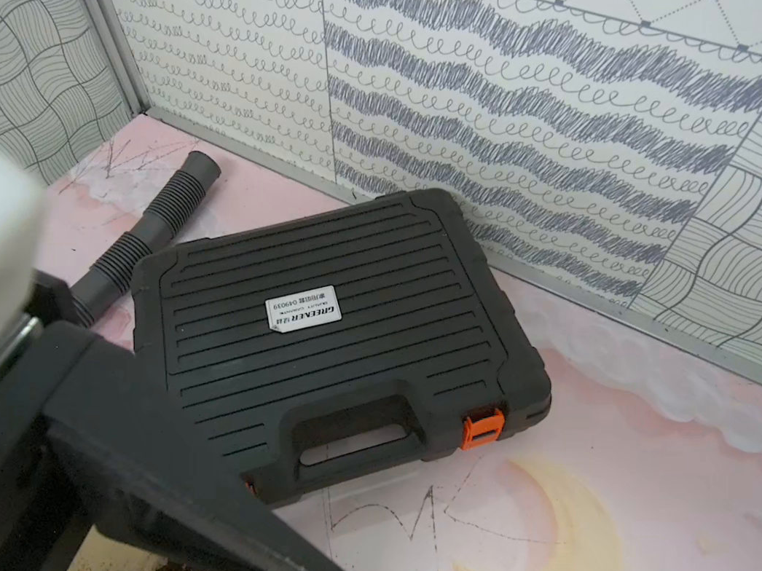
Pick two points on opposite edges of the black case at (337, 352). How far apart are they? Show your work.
Physical span ≈ 26.5 cm
Opposite edges: (298, 220), (373, 470)
Apparent span = √((373 − 298)² + (470 − 220)²) = 261 px
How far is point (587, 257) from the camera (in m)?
0.56
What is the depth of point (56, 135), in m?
0.75
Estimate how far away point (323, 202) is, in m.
0.67
